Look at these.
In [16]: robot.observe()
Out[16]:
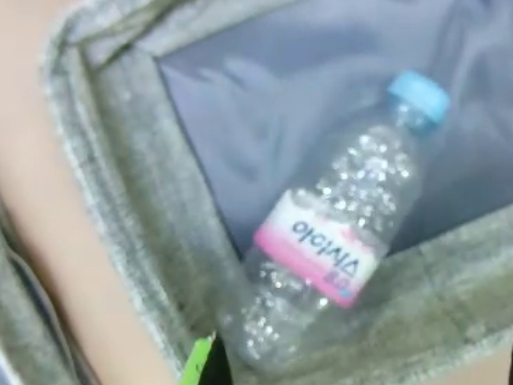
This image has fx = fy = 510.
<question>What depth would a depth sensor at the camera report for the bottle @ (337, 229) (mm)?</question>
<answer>242 mm</answer>
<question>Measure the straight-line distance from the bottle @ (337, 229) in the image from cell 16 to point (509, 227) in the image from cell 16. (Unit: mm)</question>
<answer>118 mm</answer>
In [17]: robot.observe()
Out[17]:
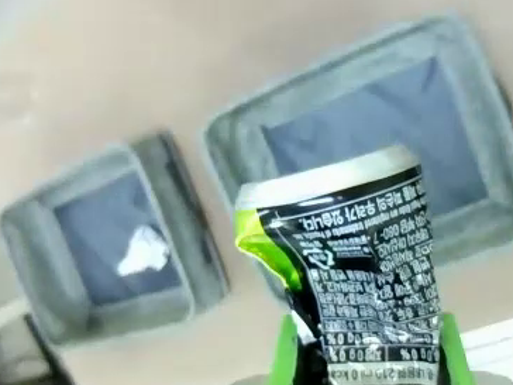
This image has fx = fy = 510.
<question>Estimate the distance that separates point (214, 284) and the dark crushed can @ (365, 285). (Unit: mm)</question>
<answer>513 mm</answer>
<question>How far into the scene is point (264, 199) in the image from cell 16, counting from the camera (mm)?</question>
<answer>290 mm</answer>
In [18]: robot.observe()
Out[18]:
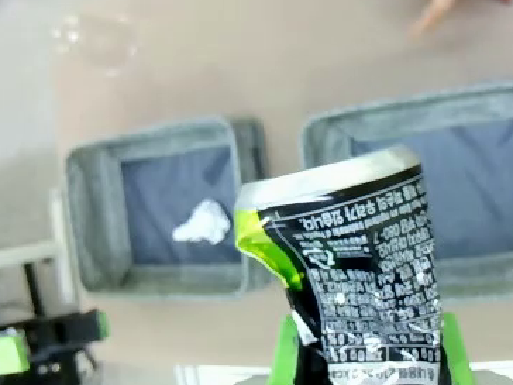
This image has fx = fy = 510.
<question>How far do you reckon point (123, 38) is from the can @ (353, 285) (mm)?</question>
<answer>741 mm</answer>
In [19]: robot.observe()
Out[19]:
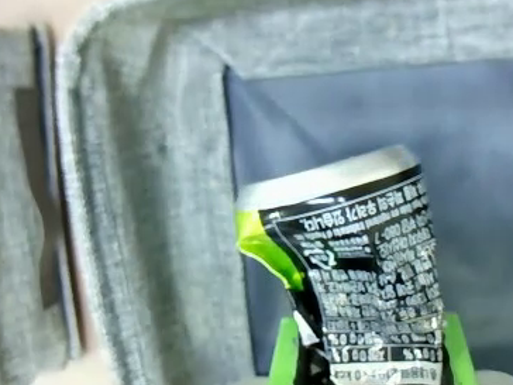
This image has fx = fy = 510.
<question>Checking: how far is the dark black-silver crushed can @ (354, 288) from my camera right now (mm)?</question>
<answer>114 mm</answer>
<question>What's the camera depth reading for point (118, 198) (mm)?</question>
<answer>221 mm</answer>
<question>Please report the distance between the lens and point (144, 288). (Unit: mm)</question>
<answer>235 mm</answer>
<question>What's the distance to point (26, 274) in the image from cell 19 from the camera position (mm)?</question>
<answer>277 mm</answer>
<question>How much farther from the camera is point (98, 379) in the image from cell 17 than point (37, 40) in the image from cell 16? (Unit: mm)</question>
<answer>494 mm</answer>
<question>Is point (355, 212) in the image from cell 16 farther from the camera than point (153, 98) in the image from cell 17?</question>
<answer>No</answer>
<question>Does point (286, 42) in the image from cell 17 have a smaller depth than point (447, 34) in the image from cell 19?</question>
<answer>No</answer>
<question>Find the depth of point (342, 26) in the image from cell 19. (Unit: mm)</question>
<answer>219 mm</answer>
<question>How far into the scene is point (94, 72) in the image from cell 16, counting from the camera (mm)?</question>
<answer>257 mm</answer>
